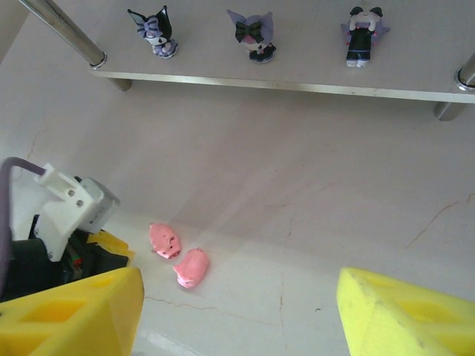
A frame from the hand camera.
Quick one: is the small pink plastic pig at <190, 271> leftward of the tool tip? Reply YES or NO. YES
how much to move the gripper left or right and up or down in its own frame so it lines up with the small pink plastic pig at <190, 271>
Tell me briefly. You'd move 6 cm left and 17 cm down.
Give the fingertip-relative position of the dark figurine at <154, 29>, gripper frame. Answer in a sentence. The fingertips will meet the dark figurine at <154, 29> after a gripper-frame move of 10 cm left, 8 cm up and 31 cm forward.
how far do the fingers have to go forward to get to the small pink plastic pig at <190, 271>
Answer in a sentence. Ignoring sideways offset, the small pink plastic pig at <190, 271> is ahead of the fingertips along the tool axis by 18 cm.
